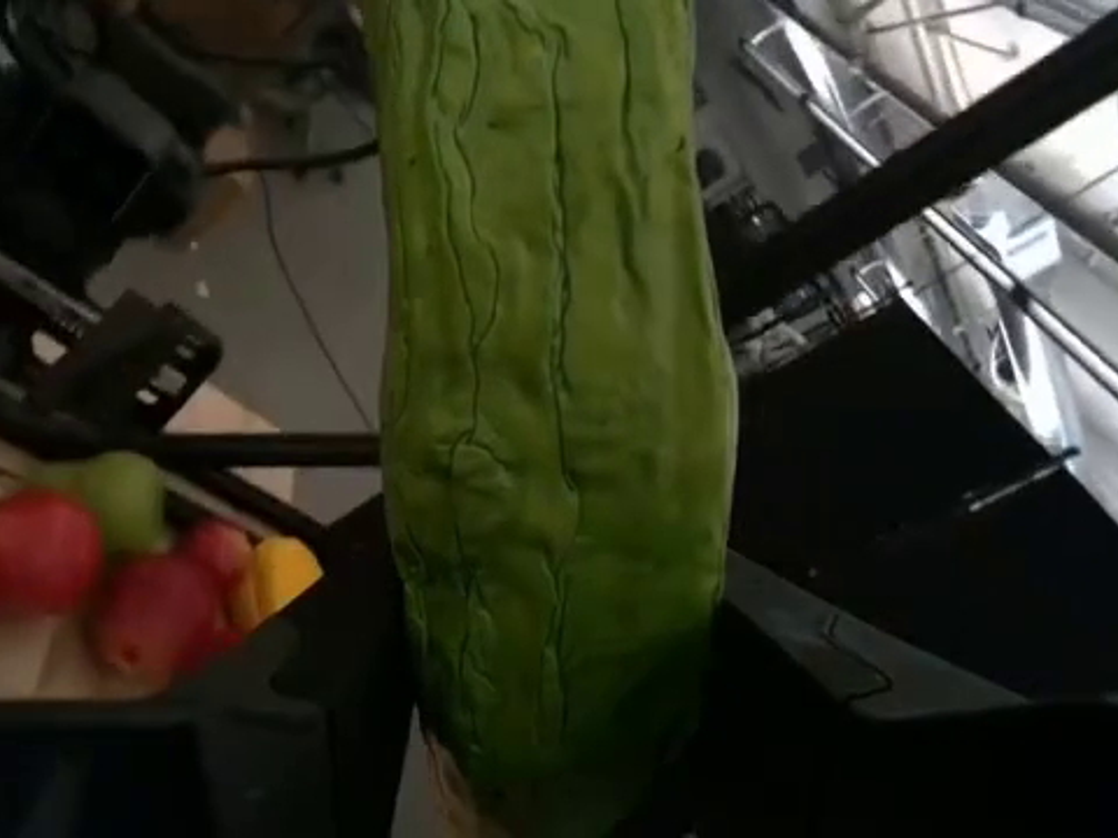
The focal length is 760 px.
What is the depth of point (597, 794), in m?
0.09
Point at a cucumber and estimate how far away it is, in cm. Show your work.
Location: (550, 301)
Opposite edges: (380, 424), (736, 406)
Span in pixels = sqrt((736 - 380)^2 + (424 - 406)^2) = 356 px
True span: about 4.0 cm
Distance from the camera = focal length * true span / span in pixels = 760 * 4.0 / 356 = 8.5 cm
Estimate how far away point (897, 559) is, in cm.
202.9
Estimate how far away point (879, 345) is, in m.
2.31
